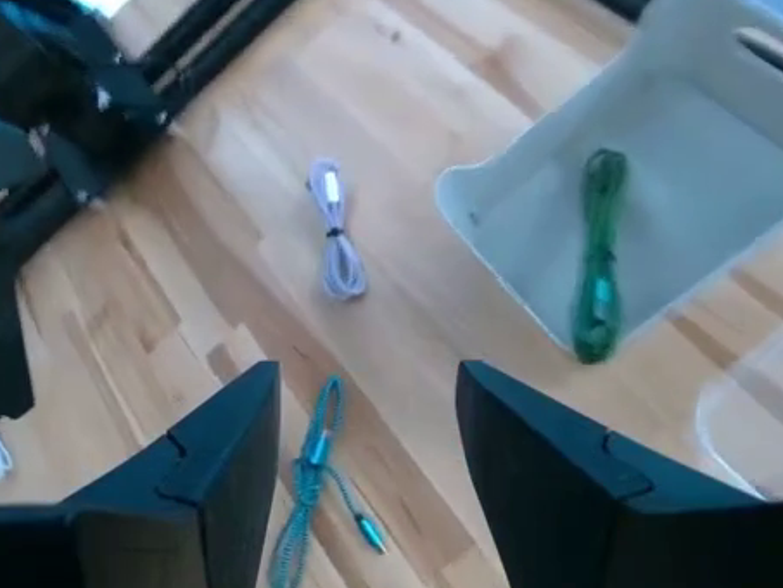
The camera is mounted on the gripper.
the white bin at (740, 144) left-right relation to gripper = right
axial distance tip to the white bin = 259 mm
